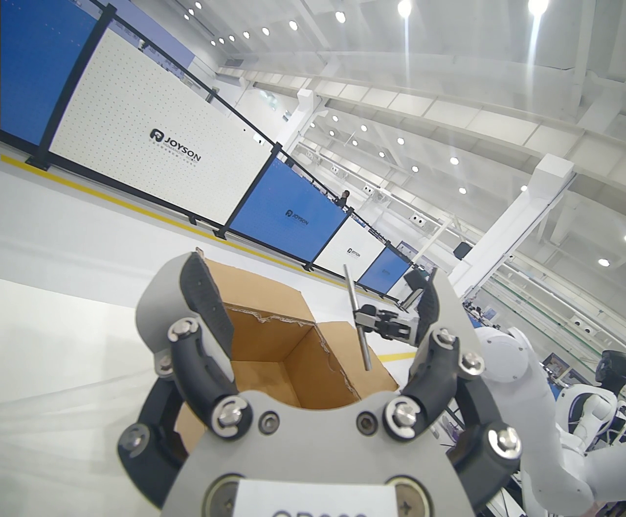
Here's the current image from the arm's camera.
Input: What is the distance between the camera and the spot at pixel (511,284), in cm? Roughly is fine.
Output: In this image, the depth of the spot at pixel (511,284) is roughly 864 centimeters.
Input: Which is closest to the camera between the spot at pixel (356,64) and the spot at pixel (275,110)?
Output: Of the spot at pixel (356,64) and the spot at pixel (275,110), nearest the camera position is the spot at pixel (356,64).
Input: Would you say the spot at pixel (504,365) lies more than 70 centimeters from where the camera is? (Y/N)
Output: N
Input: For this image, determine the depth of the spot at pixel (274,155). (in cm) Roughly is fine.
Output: The depth of the spot at pixel (274,155) is 240 centimeters.
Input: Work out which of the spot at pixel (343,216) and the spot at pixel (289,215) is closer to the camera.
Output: Weighing the spot at pixel (343,216) against the spot at pixel (289,215) for camera distance, the nearer is the spot at pixel (289,215).
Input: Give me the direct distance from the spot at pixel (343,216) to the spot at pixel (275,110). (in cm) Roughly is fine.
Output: The estimated distance from the spot at pixel (275,110) to the spot at pixel (343,216) is 1050 centimeters.
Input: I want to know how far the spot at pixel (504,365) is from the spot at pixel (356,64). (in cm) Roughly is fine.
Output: The estimated distance from the spot at pixel (356,64) to the spot at pixel (504,365) is 1235 centimeters.
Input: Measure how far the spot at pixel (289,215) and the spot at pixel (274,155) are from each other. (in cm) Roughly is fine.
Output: The straight-line distance between the spot at pixel (289,215) and the spot at pixel (274,155) is 75 centimeters.
